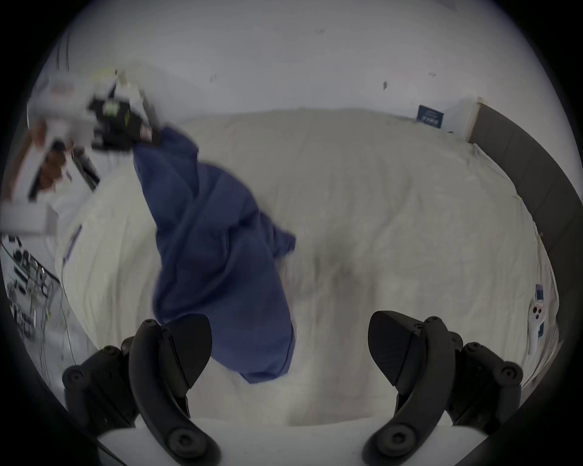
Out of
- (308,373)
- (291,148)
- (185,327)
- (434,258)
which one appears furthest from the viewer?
(291,148)

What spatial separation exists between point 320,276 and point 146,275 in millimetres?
300

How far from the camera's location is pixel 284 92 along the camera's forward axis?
0.742 metres

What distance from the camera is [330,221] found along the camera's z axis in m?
0.272

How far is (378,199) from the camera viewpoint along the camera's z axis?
0.966 feet

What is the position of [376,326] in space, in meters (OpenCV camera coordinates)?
(0.052, 0.057, 0.089)

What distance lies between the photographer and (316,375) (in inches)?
5.86

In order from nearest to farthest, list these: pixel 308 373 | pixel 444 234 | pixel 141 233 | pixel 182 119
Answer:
pixel 308 373
pixel 444 234
pixel 141 233
pixel 182 119

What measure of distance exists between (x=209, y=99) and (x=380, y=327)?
1.299m

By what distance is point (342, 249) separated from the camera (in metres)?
0.241

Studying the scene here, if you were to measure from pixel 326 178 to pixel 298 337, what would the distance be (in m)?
0.294

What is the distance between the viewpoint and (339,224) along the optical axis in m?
0.267

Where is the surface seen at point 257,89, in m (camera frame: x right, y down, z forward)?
(-0.197, -0.819, 0.742)

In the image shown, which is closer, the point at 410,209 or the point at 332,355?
the point at 332,355

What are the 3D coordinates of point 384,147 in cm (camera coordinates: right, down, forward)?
(27.5, -25.5, 42.3)

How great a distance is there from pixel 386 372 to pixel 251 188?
349 millimetres

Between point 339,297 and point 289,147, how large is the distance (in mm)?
407

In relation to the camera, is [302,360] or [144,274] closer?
[302,360]

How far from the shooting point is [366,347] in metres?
0.162

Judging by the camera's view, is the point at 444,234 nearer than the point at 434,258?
No

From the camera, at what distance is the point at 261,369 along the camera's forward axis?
0.144 metres

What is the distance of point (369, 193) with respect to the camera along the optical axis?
1.001 ft

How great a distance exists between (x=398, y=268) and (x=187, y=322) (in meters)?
0.251
